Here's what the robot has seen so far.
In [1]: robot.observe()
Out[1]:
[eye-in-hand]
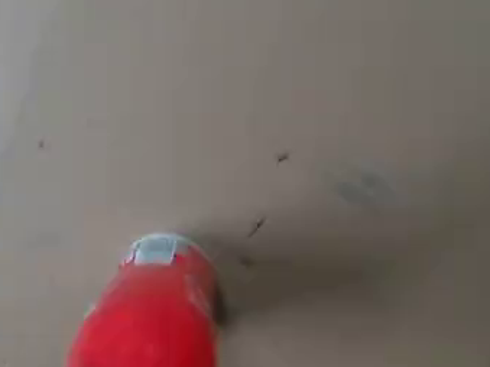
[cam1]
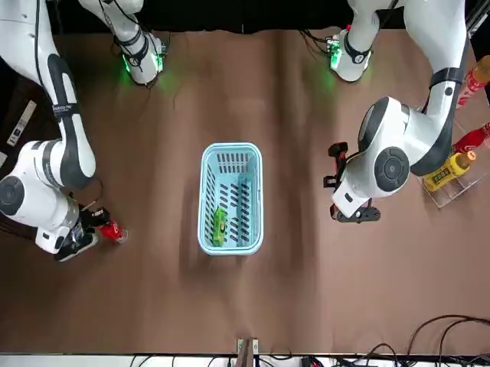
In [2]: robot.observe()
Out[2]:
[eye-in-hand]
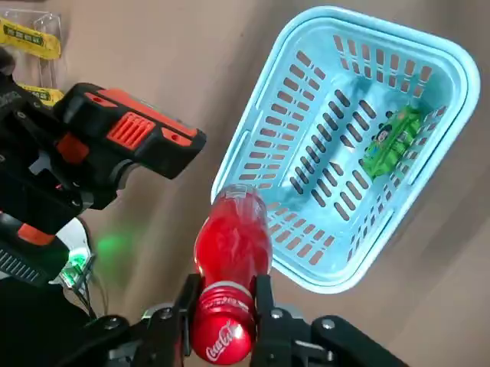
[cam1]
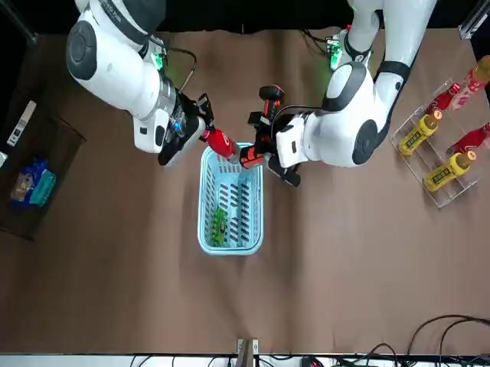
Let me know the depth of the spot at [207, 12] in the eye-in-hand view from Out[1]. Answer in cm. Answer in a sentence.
The spot at [207, 12] in the eye-in-hand view from Out[1] appears at a camera distance of 27.4 cm.
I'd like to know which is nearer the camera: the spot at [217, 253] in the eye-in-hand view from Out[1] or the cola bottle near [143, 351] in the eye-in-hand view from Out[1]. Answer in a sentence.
Weighing the spot at [217, 253] in the eye-in-hand view from Out[1] against the cola bottle near [143, 351] in the eye-in-hand view from Out[1] for camera distance, the nearer is the cola bottle near [143, 351] in the eye-in-hand view from Out[1].
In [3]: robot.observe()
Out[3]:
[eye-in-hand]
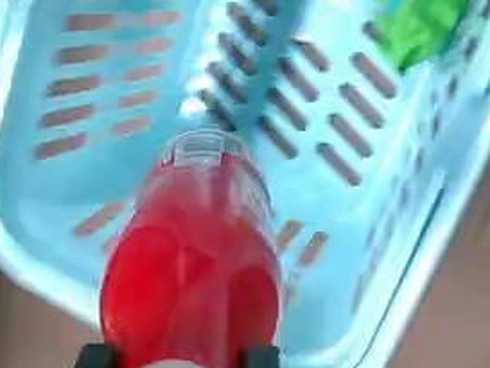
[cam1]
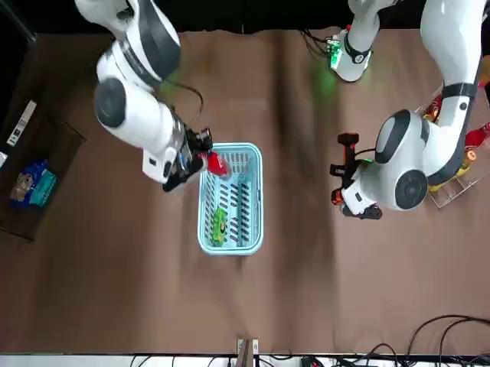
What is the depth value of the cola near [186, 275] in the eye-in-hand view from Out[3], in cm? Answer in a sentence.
The image puts the cola near [186, 275] in the eye-in-hand view from Out[3] at a depth of 16.4 cm.
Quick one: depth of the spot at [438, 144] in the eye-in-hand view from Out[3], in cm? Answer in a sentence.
The image puts the spot at [438, 144] in the eye-in-hand view from Out[3] at a depth of 29.4 cm.
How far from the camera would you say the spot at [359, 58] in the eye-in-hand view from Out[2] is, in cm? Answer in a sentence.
The distance from the camera to the spot at [359, 58] in the eye-in-hand view from Out[2] comes out to 40.9 cm.
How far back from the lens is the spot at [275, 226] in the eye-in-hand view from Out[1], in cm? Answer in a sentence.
The range from the camera to the spot at [275, 226] in the eye-in-hand view from Out[1] is 28.9 cm.
